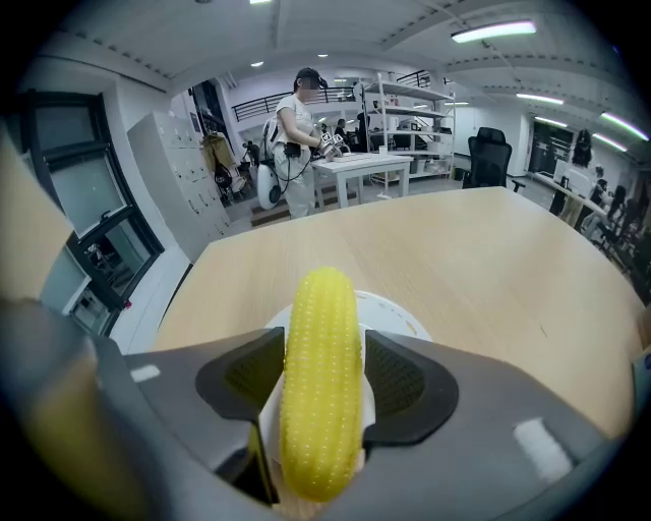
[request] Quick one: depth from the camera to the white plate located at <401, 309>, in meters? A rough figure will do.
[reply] 0.12 m.
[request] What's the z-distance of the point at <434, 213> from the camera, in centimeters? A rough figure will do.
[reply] 26 cm.
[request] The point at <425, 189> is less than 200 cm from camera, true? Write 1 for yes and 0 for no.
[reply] 0
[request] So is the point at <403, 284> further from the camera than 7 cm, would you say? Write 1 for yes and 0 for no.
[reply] 1
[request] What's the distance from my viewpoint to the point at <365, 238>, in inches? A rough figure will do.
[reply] 9 in.
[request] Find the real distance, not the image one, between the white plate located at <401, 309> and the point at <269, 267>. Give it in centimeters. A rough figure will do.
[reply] 18 cm.
